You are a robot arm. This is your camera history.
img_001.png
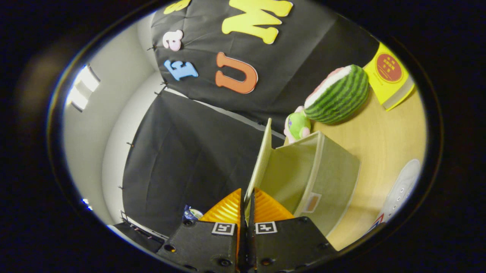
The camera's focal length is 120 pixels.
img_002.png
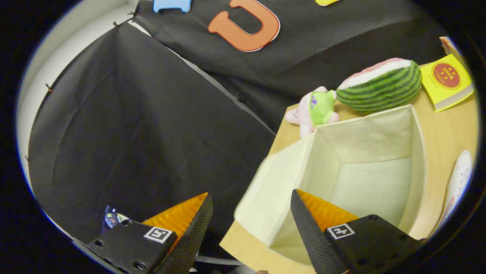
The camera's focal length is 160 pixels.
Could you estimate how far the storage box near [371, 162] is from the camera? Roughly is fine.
11 inches
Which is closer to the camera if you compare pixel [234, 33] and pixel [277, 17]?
pixel [277, 17]
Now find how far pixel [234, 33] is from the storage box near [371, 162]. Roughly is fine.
29 inches
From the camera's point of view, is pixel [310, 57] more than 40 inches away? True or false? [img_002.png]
false
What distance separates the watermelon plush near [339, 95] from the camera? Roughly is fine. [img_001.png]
9 inches
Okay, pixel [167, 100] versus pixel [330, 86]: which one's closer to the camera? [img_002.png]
pixel [330, 86]
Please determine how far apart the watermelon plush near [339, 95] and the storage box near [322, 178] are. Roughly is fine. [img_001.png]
10 inches
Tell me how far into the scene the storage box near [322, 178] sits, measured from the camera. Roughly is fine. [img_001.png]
6 inches
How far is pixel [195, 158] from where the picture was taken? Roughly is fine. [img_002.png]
30 inches
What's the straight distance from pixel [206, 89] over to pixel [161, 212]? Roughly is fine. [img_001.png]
51 inches
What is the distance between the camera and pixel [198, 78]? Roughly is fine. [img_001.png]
30 inches
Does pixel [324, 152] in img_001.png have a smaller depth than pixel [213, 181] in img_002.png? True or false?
true
